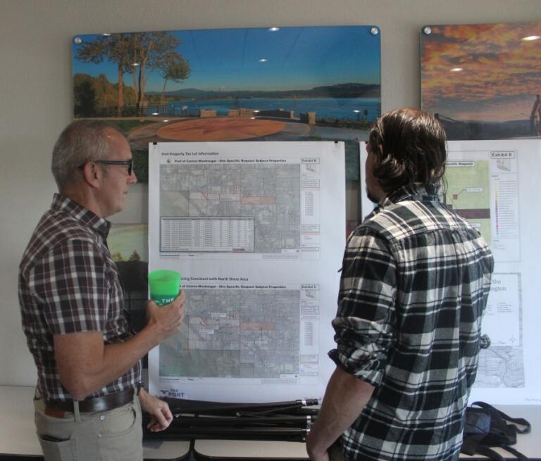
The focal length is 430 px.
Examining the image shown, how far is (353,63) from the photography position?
5.81ft

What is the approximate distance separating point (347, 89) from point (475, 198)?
693 mm

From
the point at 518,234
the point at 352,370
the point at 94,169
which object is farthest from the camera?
the point at 518,234

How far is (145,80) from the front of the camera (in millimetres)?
1825

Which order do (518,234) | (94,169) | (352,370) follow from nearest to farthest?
(352,370) → (94,169) → (518,234)

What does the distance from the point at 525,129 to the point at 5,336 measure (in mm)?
2387

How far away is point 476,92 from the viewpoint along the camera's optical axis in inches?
69.3

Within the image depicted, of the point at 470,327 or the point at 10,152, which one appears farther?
the point at 10,152

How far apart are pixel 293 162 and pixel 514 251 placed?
3.19 feet

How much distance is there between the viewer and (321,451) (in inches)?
39.4

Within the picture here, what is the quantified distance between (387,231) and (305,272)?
0.89m

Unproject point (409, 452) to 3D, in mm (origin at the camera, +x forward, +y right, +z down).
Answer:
(941, 304, 485)

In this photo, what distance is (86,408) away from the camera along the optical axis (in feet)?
3.61

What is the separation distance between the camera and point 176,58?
181 cm

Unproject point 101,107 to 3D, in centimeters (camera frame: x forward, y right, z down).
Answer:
(183, -72, -53)

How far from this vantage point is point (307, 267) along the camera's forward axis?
1.77 meters

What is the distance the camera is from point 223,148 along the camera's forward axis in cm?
179

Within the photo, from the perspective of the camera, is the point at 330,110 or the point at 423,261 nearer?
the point at 423,261

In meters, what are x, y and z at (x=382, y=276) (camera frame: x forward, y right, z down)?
(0.88, 0.23, 0.09)

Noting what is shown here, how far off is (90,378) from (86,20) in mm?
1549

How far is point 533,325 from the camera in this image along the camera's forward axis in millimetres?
1736

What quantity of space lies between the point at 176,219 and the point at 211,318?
44 centimetres

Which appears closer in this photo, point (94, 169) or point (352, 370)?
point (352, 370)
